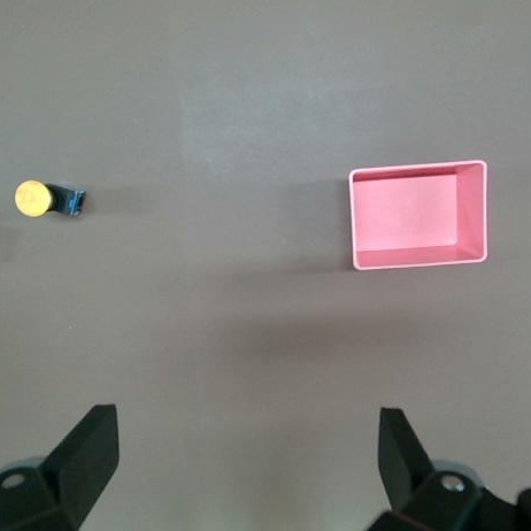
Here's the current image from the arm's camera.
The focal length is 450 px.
Getting the fingertips onto the pink bin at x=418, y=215 requires moving 0.181 m right, 0.066 m up and 0.387 m forward.
Seen from the wrist camera, the yellow cap is offset from the fingertips by 0.255 m left.
The remaining forward travel before the fingers are even with the yellow cap is 0.327 m.
